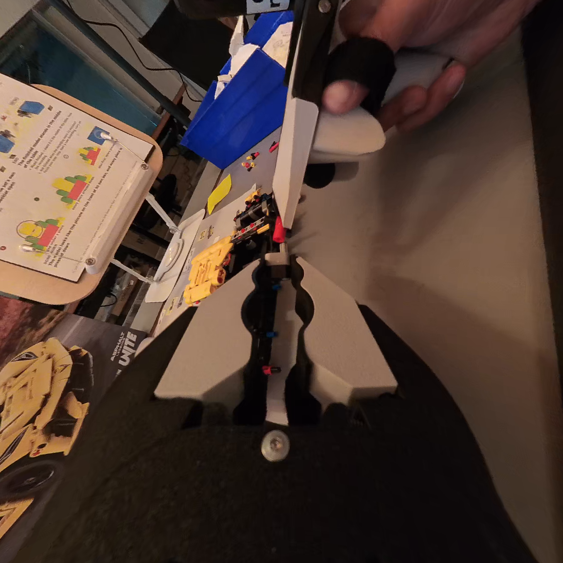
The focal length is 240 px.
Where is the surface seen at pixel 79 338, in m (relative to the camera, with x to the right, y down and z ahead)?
(-0.327, 0.093, 0.382)

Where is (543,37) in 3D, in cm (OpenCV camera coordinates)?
(15.7, -14.6, 14.1)

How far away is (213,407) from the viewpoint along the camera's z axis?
60mm

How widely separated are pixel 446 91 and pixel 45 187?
530 mm

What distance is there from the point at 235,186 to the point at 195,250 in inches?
5.83

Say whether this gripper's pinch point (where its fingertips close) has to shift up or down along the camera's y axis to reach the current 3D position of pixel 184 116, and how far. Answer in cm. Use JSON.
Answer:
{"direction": "up", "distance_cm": 46.5}

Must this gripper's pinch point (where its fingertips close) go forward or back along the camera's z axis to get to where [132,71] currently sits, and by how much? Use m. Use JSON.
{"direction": "forward", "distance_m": 0.442}

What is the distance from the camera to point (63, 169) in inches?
15.26

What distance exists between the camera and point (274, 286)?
9.22 inches

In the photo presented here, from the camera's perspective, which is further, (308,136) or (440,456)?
(308,136)

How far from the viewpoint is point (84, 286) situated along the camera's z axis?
370 millimetres

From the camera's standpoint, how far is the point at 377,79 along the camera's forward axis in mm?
121

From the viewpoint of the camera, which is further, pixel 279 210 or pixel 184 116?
pixel 184 116

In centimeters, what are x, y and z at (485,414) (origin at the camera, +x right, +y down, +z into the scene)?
(9.0, 5.9, 10.5)

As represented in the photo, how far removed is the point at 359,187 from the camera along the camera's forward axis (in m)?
0.219

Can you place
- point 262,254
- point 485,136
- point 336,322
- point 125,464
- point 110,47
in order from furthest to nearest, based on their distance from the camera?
point 110,47, point 262,254, point 485,136, point 336,322, point 125,464

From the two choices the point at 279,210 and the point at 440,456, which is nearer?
the point at 440,456

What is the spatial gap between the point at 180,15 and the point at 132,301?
3.191m

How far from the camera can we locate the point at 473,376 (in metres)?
0.112

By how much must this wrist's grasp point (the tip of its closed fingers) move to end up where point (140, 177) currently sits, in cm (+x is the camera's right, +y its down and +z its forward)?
(-24.6, -16.7, 25.8)

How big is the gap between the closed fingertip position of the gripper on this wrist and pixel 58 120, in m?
0.519

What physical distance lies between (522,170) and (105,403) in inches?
8.54

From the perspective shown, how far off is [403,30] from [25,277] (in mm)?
506

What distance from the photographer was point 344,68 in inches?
4.66

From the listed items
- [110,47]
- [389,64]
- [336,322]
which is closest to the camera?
[336,322]

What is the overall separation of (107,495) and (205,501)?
0.059 ft

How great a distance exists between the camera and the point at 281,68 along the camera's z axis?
332 millimetres
